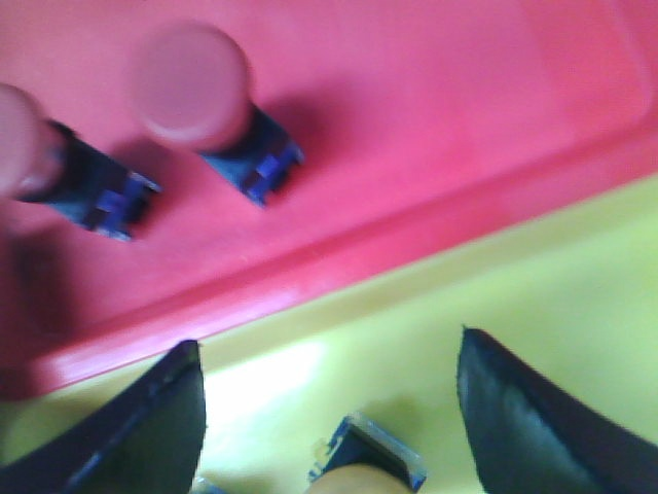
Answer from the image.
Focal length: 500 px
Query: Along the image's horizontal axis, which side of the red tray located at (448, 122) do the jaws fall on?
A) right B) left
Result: B
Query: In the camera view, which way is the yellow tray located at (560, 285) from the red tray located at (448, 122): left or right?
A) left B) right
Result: B
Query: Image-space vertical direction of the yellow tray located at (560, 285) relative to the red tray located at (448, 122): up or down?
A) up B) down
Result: B
